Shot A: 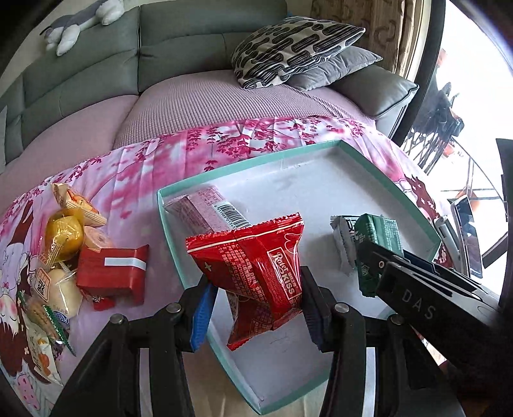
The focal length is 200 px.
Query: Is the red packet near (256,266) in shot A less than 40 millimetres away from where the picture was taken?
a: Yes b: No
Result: b
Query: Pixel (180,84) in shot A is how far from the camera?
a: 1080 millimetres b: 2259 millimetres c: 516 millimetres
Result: c
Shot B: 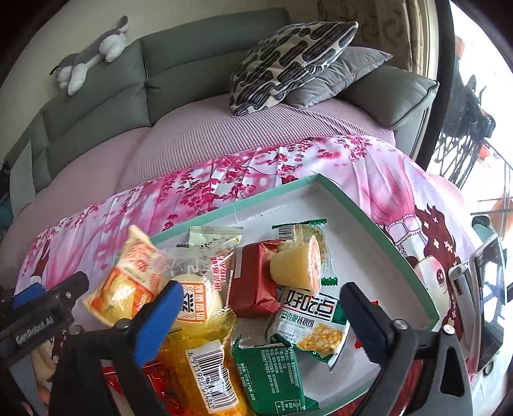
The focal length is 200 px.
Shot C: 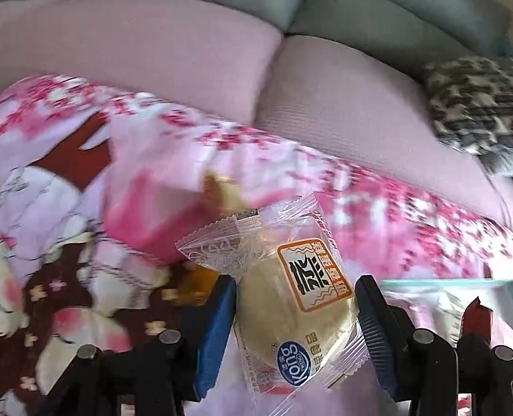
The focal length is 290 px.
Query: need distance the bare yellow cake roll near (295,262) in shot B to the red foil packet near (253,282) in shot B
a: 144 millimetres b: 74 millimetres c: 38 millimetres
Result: c
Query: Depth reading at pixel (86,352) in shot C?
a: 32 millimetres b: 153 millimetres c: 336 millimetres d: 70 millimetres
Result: d
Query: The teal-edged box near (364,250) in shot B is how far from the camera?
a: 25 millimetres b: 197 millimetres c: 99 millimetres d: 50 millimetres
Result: b
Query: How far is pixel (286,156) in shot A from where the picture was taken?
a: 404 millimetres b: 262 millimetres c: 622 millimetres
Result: b
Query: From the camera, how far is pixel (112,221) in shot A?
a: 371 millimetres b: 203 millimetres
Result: b
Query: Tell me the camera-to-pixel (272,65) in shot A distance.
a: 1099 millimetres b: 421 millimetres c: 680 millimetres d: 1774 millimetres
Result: b
